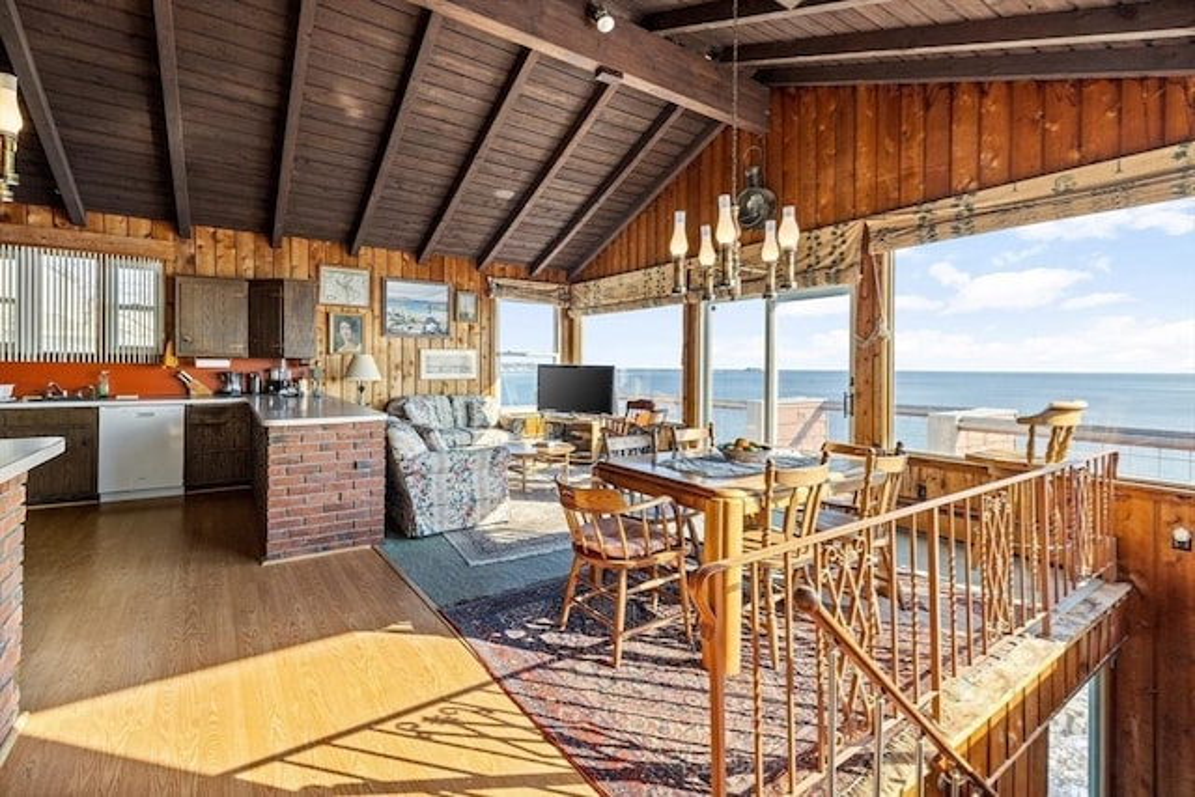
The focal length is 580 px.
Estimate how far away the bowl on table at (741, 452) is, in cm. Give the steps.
Edges: (718, 450), (770, 450)
True span ≈ 28.3 cm
Span in the image = 770 - 718 = 52 px
Depth = focal length · true span / span in the image = 580 · 28.3 / 52 = 315.7 cm
